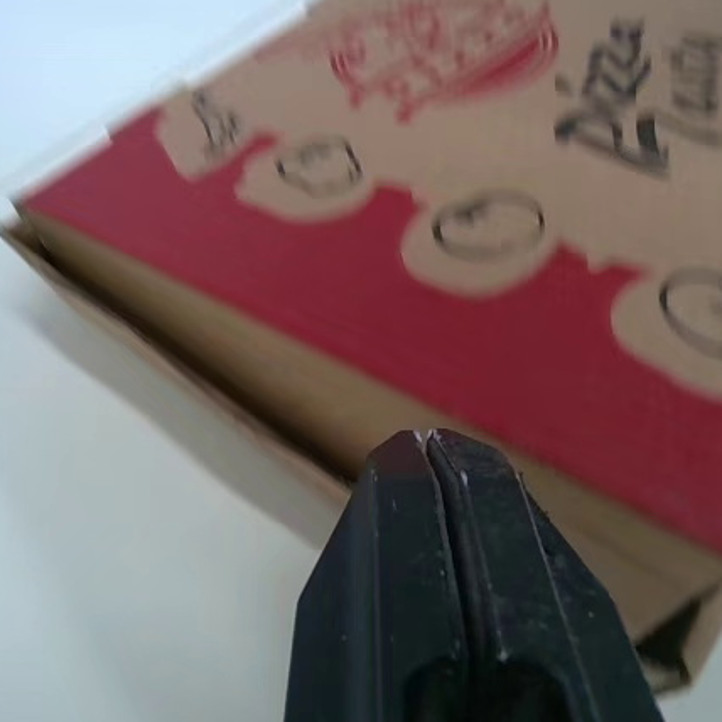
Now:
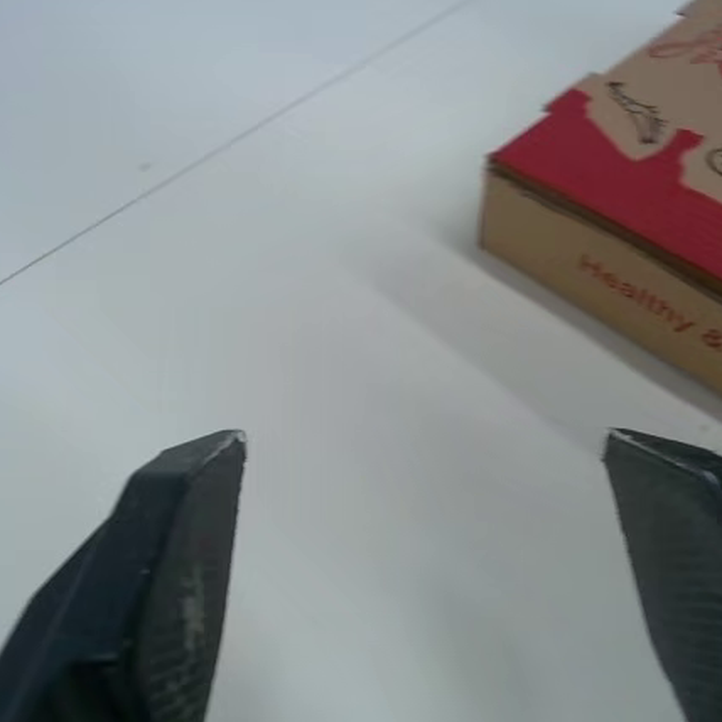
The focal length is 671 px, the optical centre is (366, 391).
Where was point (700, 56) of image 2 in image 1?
[313, 48]
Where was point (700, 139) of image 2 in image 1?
[278, 141]
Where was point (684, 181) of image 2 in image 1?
[241, 195]
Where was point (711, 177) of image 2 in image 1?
[275, 185]
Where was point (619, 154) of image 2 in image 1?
[177, 176]
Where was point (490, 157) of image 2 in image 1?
[19, 207]
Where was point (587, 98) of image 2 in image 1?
[162, 117]
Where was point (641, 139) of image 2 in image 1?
[209, 153]
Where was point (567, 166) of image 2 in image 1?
[107, 199]
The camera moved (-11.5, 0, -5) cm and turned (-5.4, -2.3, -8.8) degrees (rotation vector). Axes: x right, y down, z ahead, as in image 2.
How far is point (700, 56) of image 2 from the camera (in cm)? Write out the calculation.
Match in image 1: (313, 48)
Lens distortion: small
Corrected for the turn = (313, 48) rotated by (5.4, 2.3, 8.8) degrees = (399, -38)
Disparity in x = 399 - 700 = -301 px
Pixels from centre = 399 - 366 = 33 px
Depth = (focal length * move right - pixels from centre * move ahead) / disparity = (671 * (-11.5) - 33 * (-5)) / (-301) = (-7716.5 - (-165)) / (-301) = -7551.5 / (-301) = 25.1 cm
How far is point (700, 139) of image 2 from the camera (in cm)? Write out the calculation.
Match in image 1: (278, 141)
Lens distortion: small
Corrected for the turn = (278, 141) rotated by (5.4, 2.3, 8.8) degrees = (348, 58)
Disparity in x = 348 - 700 = -352 px
Pixels from centre = 348 - 366 = -18 px
Depth = (focal length * move right - pixels from centre * move ahead) / disparity = (671 * (-11.5) - (-18) * (-5)) / (-352) = (-7716.5 - 90) / (-352) = -7806.5 / (-352) = 22.2 cm
